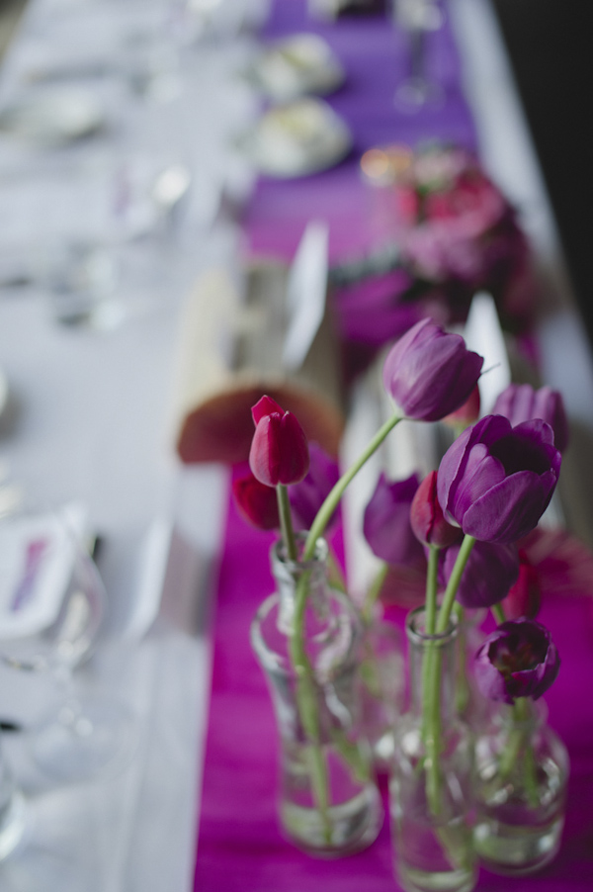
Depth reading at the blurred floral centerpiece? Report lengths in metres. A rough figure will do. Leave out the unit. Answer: 1.13
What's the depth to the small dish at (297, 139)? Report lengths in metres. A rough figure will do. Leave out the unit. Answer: 1.47
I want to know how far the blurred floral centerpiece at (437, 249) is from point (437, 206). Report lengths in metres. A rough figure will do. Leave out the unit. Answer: 0.08
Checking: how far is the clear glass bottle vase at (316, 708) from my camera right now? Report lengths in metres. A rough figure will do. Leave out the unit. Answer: 0.73
